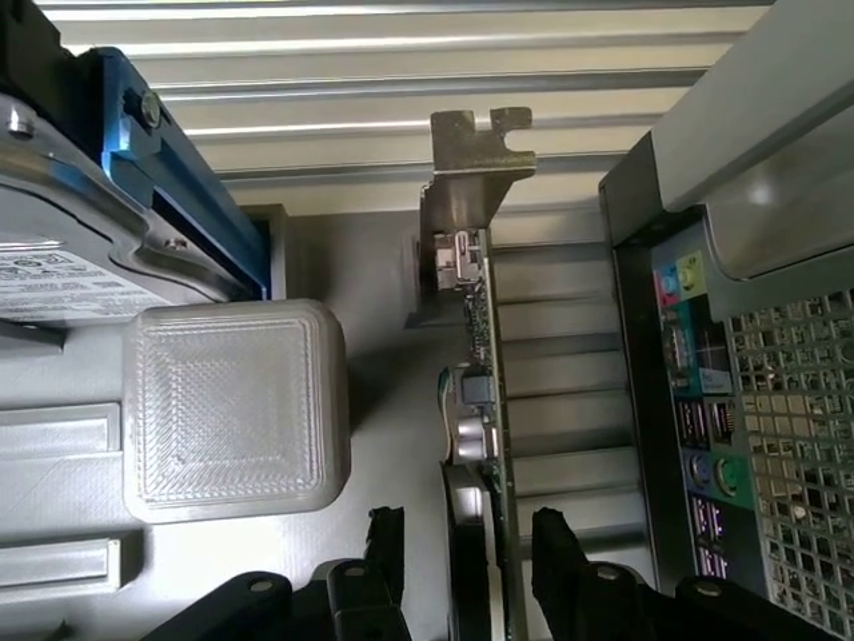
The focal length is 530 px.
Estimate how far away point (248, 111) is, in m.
0.228
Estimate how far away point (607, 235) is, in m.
0.218
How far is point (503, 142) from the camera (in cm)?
9.7
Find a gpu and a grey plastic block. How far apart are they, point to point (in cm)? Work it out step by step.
Gpu: pixel (483, 387), depth ≈ 13.6 cm
Grey plastic block: pixel (234, 407), depth ≈ 6.7 cm
Gap in the image plane ≈ 4.0 cm
Depth gap = 13.6 - 6.7 = 6.9 cm
Total distance = sqrt(gap in the image plane^2 + depth gap^2) = sqrt(4.0^2 + 6.9^2) = 8.0 cm
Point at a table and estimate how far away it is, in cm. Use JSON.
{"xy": [400, 80], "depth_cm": 23.4}
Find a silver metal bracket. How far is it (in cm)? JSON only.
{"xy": [470, 167], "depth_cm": 9.7}
